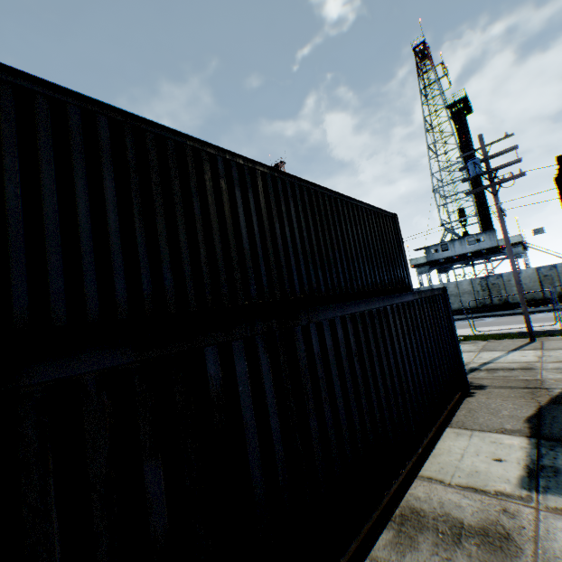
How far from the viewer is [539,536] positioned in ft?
10.8

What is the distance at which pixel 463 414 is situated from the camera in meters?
6.72

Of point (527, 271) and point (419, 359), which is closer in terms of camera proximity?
point (419, 359)

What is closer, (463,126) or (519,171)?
(519,171)

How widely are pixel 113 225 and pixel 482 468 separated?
659 cm

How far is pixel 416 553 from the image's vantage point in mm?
3342

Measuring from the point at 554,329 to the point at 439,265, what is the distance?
82.5 feet

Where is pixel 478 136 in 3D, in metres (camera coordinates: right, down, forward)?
(9.46, -6.89, 13.84)

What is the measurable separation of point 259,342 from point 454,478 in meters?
4.19

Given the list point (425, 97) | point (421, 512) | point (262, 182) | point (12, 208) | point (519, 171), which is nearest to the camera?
point (12, 208)

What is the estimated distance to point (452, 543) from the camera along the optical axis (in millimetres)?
3390

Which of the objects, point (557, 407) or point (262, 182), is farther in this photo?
point (557, 407)

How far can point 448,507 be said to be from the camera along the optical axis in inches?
156

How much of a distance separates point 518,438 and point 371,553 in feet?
12.6

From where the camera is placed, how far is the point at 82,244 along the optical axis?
325 cm

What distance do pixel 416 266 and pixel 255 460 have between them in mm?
36547

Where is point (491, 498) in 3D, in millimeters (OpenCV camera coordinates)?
(2940, 3031, 3986)

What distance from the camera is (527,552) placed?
10.2 ft

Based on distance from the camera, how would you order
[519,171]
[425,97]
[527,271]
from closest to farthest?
[519,171] → [527,271] → [425,97]

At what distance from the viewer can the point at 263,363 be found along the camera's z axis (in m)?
2.92

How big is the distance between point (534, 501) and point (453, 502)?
3.25ft

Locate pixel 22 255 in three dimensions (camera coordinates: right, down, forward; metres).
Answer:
(-2.54, -0.25, 2.85)

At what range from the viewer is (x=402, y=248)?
10.7m
